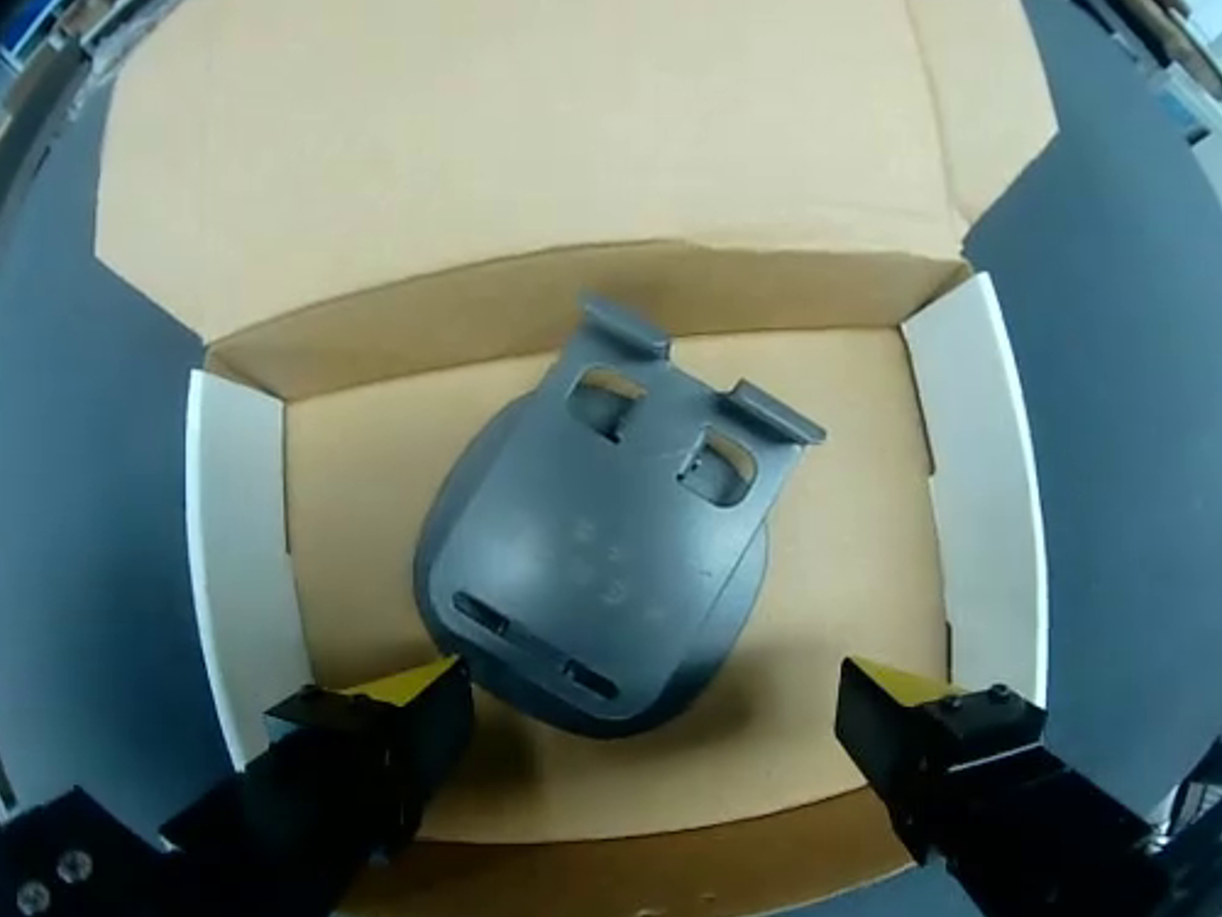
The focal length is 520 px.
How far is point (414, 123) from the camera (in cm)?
8.2
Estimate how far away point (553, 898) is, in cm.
9.7
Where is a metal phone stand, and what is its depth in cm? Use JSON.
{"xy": [595, 573], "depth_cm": 11.5}
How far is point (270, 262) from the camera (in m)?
0.085
